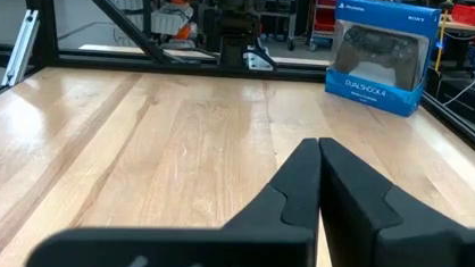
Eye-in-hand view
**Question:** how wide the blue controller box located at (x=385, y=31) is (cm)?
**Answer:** 17.0 centimetres, roughly.

